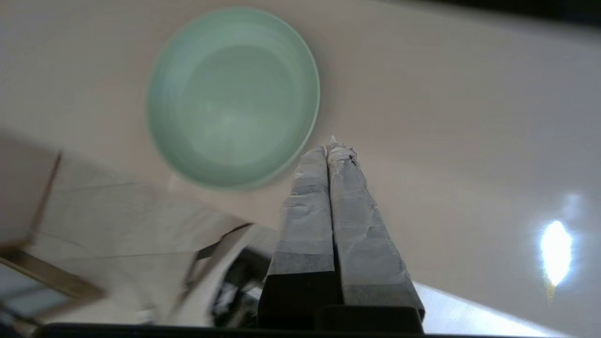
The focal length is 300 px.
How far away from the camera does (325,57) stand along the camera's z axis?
32.5 centimetres

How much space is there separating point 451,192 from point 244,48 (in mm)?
271

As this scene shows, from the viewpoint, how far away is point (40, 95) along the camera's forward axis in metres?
0.39

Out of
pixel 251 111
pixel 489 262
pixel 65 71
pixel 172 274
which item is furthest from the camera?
pixel 172 274

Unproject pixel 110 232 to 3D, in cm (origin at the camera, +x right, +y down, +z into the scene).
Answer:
(-83.5, 26.5, 130.5)

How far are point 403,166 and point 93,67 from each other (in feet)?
1.30

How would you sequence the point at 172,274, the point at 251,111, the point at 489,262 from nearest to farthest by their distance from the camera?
the point at 489,262
the point at 251,111
the point at 172,274

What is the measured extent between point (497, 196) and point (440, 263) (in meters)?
0.08

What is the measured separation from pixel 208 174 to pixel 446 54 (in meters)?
0.28

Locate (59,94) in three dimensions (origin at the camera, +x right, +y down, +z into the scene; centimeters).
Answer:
(-31.3, -9.9, 38.5)

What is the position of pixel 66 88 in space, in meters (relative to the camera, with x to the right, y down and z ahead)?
(-0.304, -0.106, 0.384)

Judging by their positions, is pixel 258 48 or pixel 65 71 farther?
pixel 65 71

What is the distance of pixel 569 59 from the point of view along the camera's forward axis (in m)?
0.28

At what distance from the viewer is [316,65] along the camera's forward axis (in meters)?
0.32

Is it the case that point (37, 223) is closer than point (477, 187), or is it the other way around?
point (477, 187)

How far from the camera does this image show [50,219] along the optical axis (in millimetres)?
1366

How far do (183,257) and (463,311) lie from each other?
3.908 feet

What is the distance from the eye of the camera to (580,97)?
0.28 m

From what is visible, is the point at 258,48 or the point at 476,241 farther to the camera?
the point at 258,48

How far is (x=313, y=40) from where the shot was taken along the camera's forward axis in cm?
33.0

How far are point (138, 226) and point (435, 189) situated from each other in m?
1.31

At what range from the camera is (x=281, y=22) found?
32.9cm

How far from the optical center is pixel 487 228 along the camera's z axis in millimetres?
285
